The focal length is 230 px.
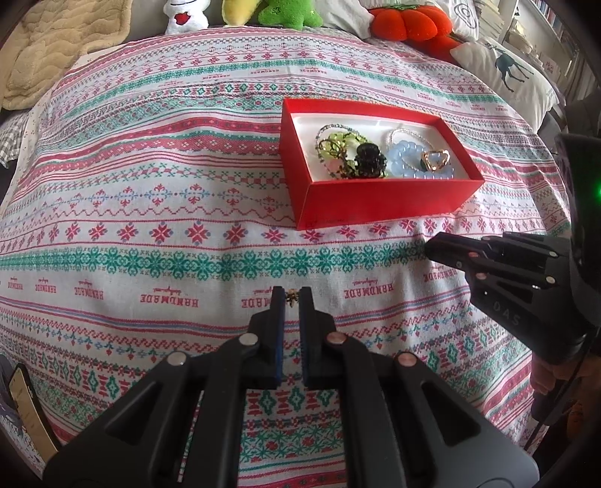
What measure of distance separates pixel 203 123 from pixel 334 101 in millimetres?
127

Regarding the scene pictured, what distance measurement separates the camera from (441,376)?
12.2cm

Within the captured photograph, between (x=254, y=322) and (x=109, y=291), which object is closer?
(x=254, y=322)

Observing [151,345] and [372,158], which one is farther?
[372,158]

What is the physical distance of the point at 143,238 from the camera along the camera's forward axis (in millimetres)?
143

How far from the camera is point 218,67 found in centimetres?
27.0

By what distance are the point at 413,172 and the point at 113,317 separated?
0.254 m

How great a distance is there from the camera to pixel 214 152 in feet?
0.640

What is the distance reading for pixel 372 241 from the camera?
0.569 ft

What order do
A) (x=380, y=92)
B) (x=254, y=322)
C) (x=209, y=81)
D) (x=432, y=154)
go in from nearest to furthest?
(x=254, y=322), (x=432, y=154), (x=209, y=81), (x=380, y=92)

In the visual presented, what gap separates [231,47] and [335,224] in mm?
344

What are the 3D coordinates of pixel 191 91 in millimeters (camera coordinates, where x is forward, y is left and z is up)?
(222, 121, 177)

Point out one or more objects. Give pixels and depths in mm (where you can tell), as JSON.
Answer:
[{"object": "deer pillow", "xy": [511, 71]}, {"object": "phone", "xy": [22, 405]}, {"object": "orange pumpkin cushion", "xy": [409, 22]}, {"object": "small gold trinket", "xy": [292, 295]}, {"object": "beige blanket", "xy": [45, 49]}, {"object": "red box", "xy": [375, 202], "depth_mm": 158}]

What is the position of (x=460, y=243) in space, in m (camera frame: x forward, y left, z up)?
(0.137, -0.125, -0.005)

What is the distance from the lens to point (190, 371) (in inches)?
2.48

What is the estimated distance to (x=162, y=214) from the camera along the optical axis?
15.4 centimetres

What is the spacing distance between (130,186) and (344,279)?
185 mm

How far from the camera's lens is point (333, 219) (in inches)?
6.63
